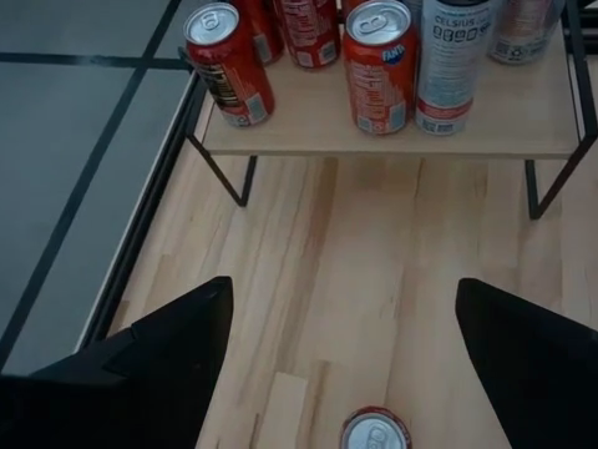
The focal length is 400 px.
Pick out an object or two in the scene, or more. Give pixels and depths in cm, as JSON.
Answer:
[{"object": "red can", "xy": [374, 429], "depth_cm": 34.1}]

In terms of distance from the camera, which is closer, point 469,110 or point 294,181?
point 469,110

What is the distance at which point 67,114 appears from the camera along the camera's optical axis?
1996mm

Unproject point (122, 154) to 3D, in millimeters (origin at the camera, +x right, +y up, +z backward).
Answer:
(-780, 312, -1810)

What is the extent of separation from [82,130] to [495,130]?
198.3 centimetres

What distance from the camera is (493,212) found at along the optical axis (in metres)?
0.52

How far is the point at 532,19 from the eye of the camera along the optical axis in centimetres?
38.6

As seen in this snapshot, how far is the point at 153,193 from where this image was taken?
2.070 ft

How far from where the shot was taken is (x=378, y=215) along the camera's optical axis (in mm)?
554

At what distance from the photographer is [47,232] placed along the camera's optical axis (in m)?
1.73

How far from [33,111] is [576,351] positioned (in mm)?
2492

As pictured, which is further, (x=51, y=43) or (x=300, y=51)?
(x=51, y=43)

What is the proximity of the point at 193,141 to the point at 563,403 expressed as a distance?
46.1 cm

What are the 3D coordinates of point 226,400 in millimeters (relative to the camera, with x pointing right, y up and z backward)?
(-89, -216, -495)

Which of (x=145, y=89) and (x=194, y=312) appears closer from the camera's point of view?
(x=194, y=312)

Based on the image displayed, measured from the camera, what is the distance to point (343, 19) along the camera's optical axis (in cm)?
46.6

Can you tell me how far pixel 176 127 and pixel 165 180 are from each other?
0.318 ft

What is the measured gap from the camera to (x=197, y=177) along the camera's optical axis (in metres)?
0.65
